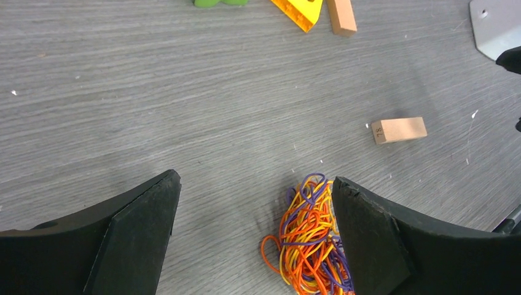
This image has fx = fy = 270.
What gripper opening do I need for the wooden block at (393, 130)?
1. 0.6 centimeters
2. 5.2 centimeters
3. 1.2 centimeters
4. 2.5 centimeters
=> 4
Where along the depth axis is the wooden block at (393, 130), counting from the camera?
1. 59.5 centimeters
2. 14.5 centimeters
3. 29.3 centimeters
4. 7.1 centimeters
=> 3
